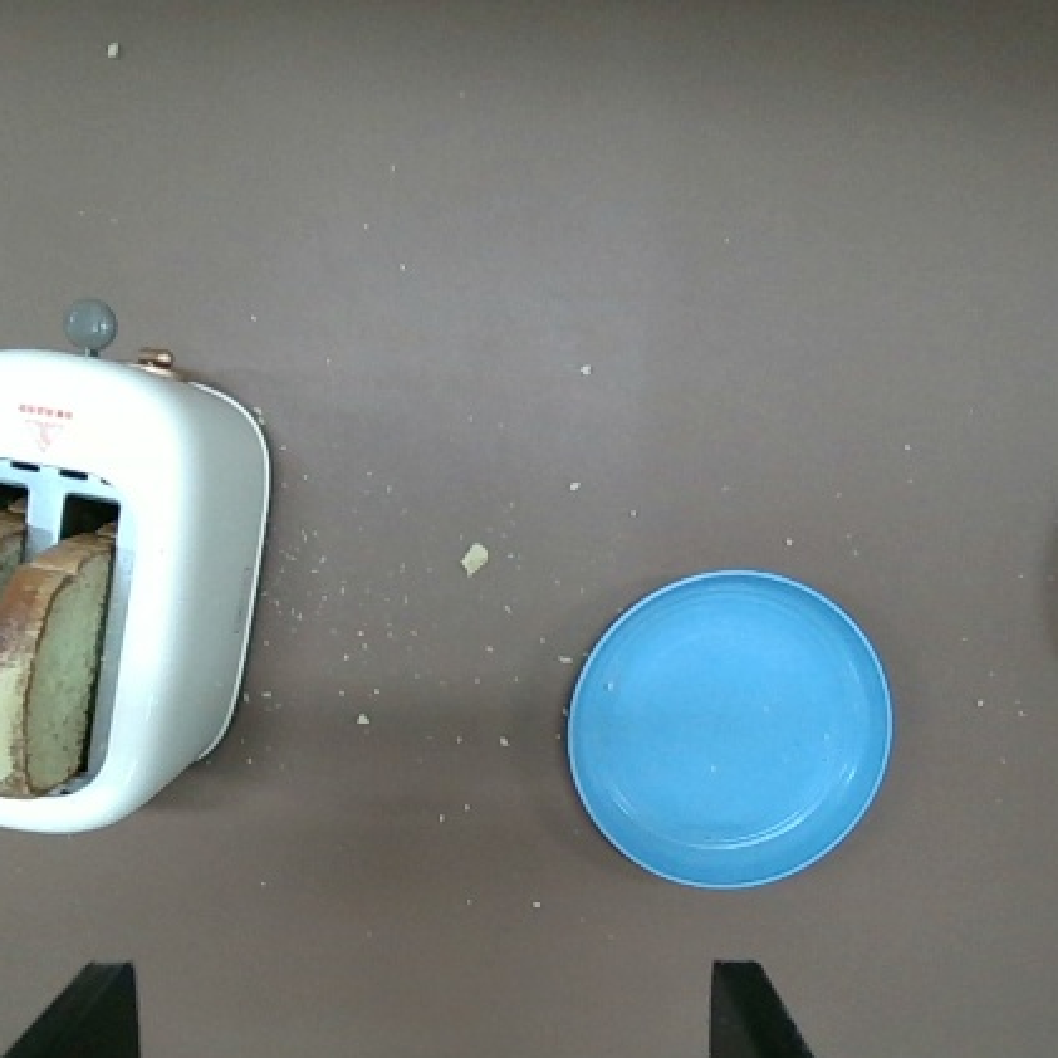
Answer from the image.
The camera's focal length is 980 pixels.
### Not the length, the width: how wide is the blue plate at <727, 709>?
That'd be about 19.9 cm.

